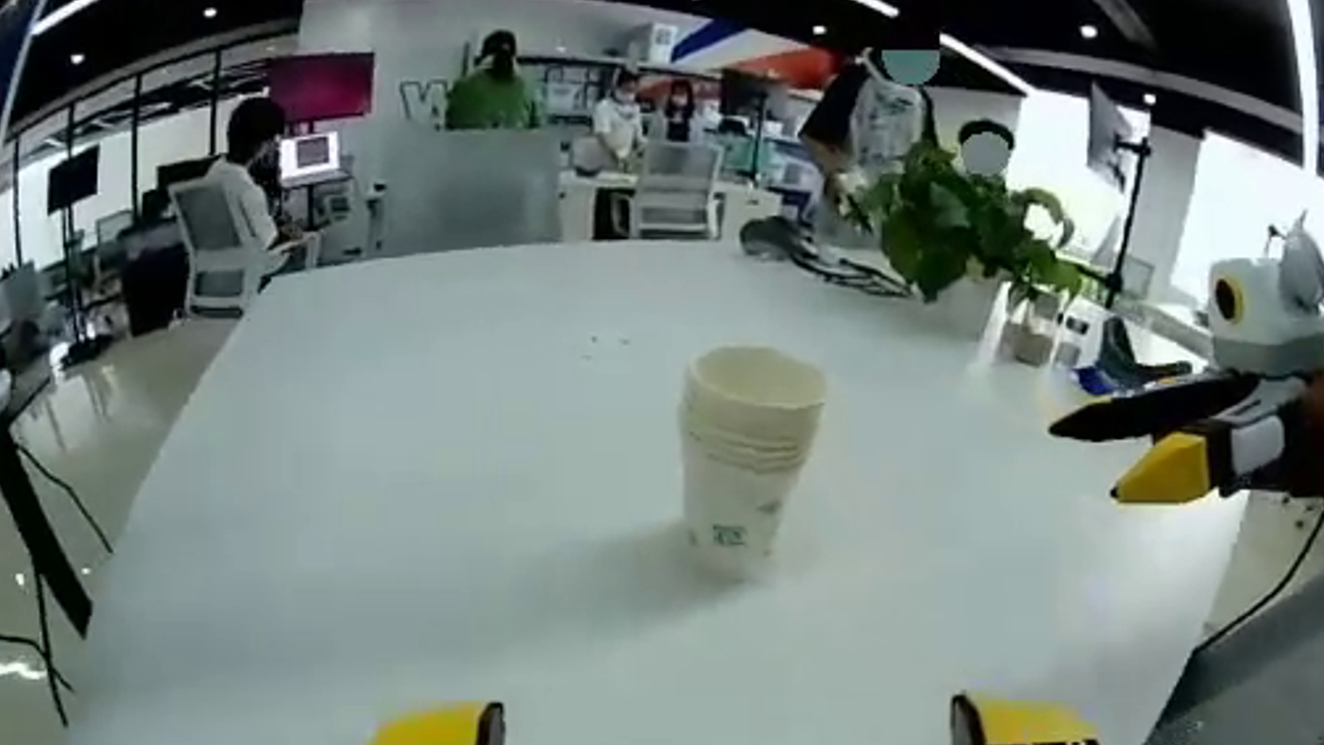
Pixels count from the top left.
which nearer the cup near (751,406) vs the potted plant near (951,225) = the cup
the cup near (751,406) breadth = 5.8 centimetres
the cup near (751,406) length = 12.7 centimetres
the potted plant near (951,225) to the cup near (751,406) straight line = 64.8 centimetres
